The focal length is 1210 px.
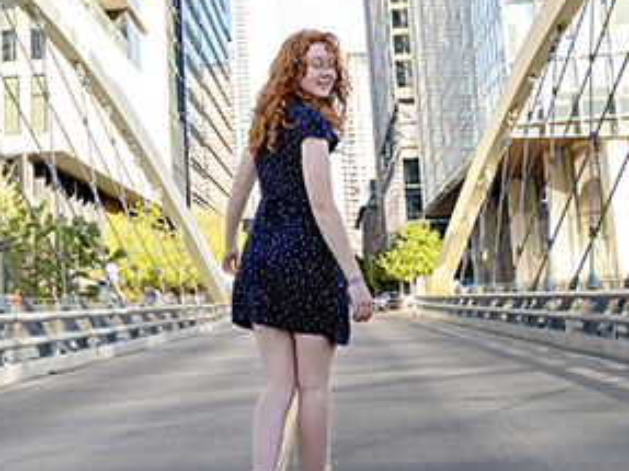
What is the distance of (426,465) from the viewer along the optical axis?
6628 mm

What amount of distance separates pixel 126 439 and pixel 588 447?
2.88 meters

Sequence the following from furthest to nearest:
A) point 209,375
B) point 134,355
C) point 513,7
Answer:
point 513,7 > point 134,355 > point 209,375

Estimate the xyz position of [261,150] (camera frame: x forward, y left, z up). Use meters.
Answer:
(4.76, 0.21, 0.34)

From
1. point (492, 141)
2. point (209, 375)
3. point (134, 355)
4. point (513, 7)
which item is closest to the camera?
point (209, 375)

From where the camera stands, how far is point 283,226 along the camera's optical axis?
15.3 feet

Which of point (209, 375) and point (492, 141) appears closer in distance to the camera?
point (209, 375)

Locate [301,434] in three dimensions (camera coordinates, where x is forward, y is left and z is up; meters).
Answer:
(4.61, 0.06, -0.74)

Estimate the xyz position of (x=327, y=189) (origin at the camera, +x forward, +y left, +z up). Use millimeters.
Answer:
(4475, -44, 169)

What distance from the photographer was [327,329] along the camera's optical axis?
456 cm

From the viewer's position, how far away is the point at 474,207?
147ft

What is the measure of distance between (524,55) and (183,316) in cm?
1206

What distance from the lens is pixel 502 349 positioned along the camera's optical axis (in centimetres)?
1867

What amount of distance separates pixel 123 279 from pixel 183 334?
84.4 feet

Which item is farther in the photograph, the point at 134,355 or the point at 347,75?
the point at 134,355

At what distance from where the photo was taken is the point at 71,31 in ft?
72.4

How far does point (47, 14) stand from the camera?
68.3 ft

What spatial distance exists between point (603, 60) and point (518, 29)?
3596 mm

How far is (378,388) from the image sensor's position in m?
11.6

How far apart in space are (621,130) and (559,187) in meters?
5.40

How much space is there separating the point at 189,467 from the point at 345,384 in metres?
5.61

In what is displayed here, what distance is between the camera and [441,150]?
74155 millimetres

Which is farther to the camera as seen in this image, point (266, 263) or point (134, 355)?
point (134, 355)
